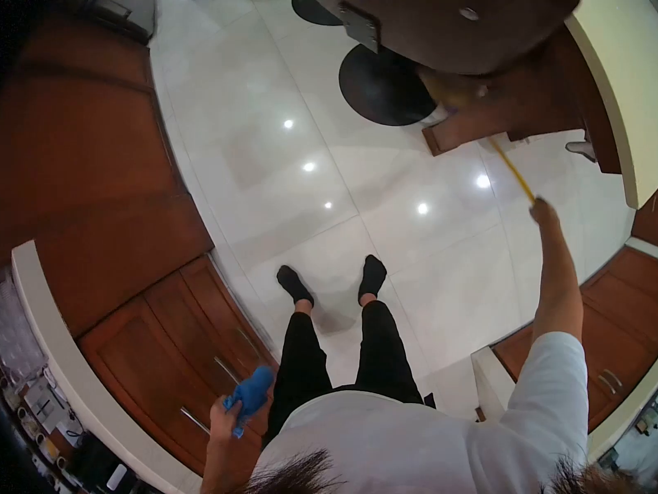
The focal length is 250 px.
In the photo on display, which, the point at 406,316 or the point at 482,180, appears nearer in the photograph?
the point at 482,180

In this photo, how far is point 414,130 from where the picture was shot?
0.925 meters

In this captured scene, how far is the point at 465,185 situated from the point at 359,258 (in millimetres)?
566

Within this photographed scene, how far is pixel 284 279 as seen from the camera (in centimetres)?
111.4

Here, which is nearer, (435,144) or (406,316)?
(435,144)

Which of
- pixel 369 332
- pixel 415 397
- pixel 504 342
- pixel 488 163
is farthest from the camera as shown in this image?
pixel 504 342

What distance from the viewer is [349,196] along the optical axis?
3.364ft

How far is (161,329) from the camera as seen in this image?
2.242 ft

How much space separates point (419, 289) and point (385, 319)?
33.0 centimetres

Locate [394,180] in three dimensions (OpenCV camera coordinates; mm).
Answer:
(263, -275, 992)

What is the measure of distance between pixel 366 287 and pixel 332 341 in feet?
1.145

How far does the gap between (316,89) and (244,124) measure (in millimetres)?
340

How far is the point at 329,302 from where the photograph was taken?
112.8 cm

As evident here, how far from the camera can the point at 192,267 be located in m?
0.983

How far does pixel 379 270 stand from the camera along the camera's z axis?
1.075m

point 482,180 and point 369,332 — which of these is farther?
point 482,180

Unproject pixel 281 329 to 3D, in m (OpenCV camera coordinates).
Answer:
(-0.237, 0.399, 1.177)

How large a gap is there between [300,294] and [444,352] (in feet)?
2.794

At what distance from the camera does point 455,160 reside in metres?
0.935

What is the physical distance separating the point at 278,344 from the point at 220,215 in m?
0.691

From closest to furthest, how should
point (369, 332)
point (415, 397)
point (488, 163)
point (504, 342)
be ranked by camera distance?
point (415, 397) → point (369, 332) → point (488, 163) → point (504, 342)

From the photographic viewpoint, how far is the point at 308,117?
3.123 feet

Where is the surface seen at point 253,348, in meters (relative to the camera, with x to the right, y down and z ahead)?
(-0.351, 0.450, 1.046)
